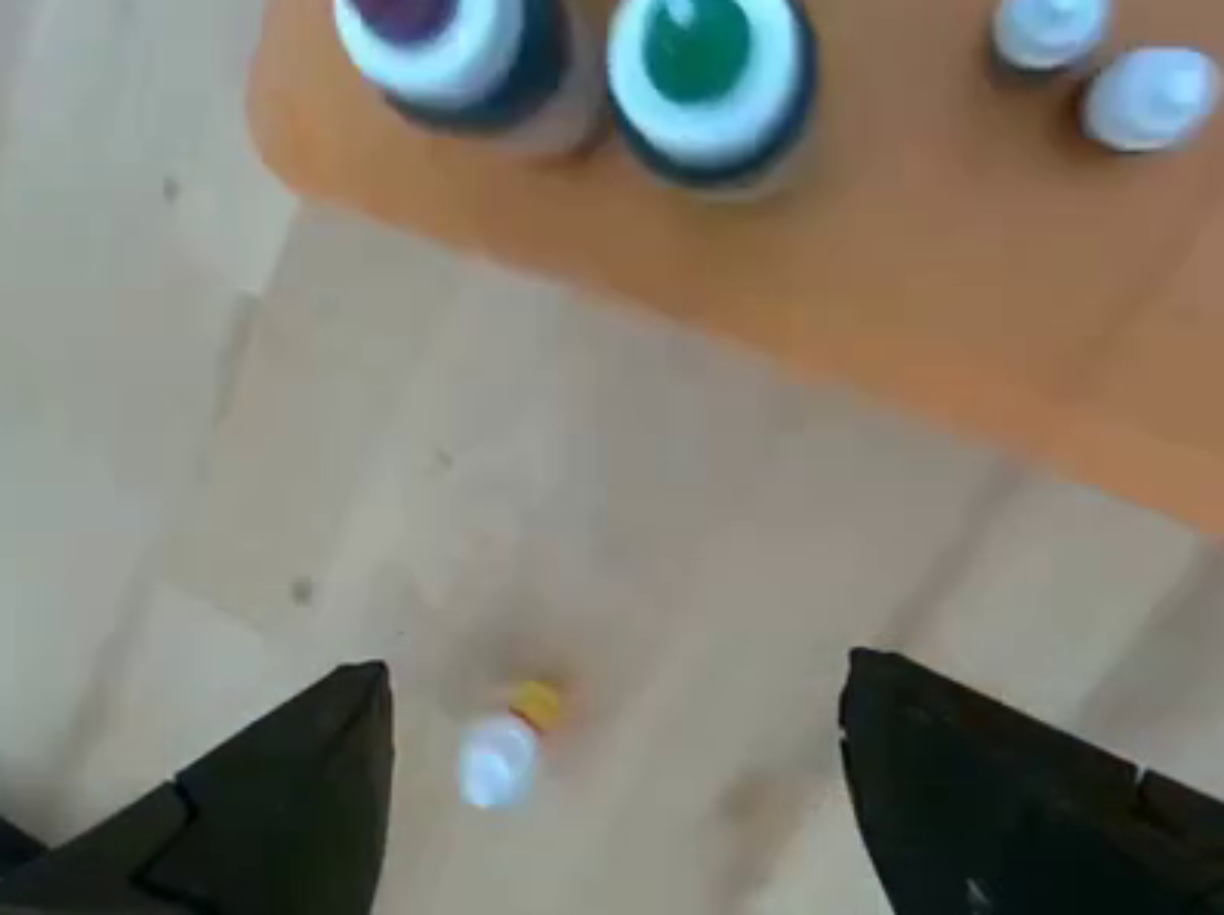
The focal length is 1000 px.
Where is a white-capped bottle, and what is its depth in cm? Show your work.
Position in the image: (1157, 93)
Edge pixels: (1153, 47), (1153, 149)
Size in the image = 149 - 47 = 102 px
True size ~ 1.9 cm
Depth = focal length * true size / size in the image = 1000 * 1.9 / 102 = 18.6 cm
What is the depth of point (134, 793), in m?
0.335
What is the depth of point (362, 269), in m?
0.265
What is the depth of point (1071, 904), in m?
0.068
